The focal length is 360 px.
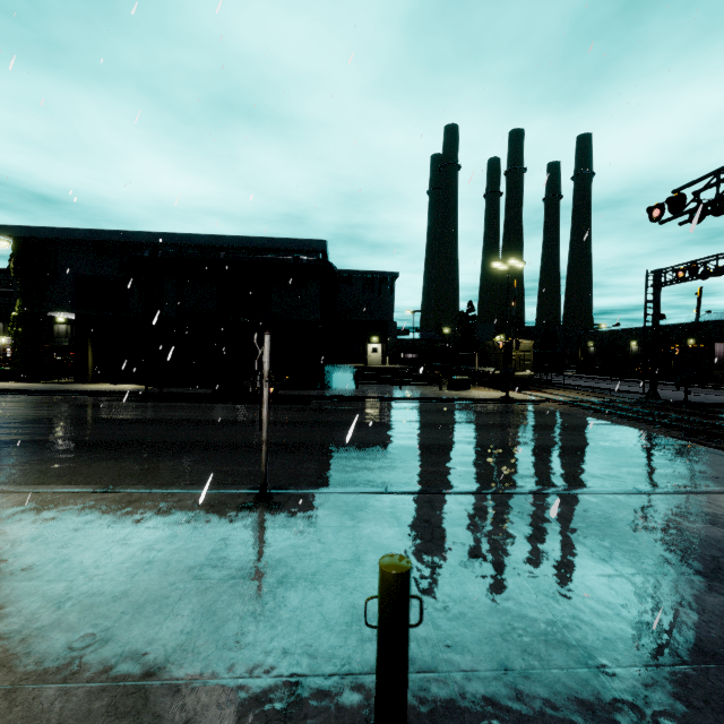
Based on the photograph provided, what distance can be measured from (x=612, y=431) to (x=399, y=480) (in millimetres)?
11218

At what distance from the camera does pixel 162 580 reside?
13.0 ft

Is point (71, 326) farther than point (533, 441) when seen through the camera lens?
Yes

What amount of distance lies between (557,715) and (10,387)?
30.1 meters

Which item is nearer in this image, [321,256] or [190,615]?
[190,615]

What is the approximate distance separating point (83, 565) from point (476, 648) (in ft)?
14.4

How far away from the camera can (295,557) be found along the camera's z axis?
4.50 metres

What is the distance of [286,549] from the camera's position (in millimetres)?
4680

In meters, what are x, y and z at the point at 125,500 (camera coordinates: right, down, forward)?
(-3.96, 2.32, 6.05)

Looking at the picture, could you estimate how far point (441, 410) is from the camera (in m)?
19.2

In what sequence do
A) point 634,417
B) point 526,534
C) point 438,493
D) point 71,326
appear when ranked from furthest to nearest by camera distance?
point 71,326
point 634,417
point 438,493
point 526,534

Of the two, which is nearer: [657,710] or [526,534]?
[657,710]

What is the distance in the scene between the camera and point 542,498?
6637 mm

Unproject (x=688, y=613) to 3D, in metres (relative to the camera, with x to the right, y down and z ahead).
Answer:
(3.31, 2.55, 3.67)

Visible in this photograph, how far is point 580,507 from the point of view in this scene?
627 centimetres

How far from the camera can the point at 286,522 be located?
5.43 m

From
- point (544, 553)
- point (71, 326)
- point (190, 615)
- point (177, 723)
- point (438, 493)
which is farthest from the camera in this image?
point (71, 326)

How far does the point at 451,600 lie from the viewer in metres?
3.78

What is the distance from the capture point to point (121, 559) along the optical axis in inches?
171

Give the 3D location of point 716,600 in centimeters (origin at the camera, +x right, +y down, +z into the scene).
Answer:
(382, 256, 390)

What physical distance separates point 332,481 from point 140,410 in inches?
509

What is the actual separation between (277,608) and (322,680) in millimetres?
952

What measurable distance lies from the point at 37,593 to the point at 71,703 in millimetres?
1700
